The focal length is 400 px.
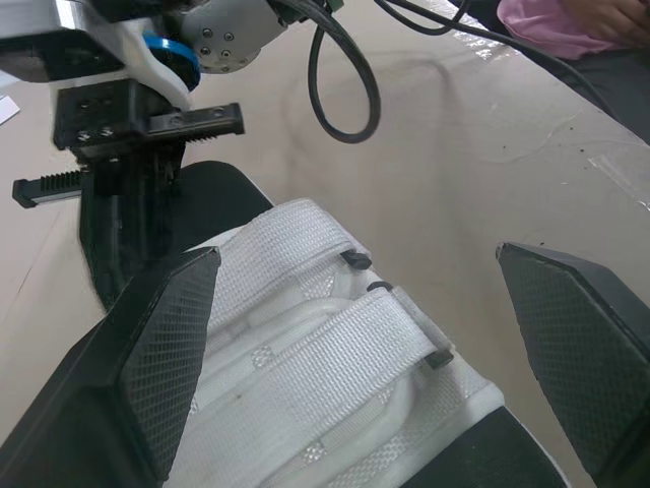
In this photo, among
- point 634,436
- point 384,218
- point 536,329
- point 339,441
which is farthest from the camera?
point 384,218

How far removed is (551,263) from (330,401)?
0.070 meters

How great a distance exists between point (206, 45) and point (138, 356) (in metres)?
0.218

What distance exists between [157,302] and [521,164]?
0.217 meters

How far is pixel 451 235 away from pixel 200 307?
145 millimetres

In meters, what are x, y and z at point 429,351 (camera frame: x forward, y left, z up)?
(0.119, -0.031, -0.032)

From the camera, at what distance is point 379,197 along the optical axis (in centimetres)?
23.1

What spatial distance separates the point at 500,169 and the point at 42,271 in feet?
0.977

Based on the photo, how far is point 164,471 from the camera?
0.222 feet

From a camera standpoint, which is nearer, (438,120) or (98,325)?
(98,325)

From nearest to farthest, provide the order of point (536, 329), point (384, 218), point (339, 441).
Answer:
point (536, 329) < point (339, 441) < point (384, 218)

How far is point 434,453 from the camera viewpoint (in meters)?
0.114

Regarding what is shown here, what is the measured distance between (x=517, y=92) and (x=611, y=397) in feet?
0.842

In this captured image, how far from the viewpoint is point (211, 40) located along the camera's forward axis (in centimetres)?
22.8

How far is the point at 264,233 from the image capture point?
14.8 centimetres

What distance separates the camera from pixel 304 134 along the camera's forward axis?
290 millimetres

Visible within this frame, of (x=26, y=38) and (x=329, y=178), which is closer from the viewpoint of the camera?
(x=26, y=38)

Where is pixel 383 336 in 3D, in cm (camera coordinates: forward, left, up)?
(12.3, -1.8, -2.9)

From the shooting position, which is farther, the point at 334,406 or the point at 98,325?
the point at 334,406

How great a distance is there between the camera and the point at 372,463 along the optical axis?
114 mm

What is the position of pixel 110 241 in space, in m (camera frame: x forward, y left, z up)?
(0.157, 0.086, 0.001)

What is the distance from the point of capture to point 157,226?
173mm

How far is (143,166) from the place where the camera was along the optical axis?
17.1cm
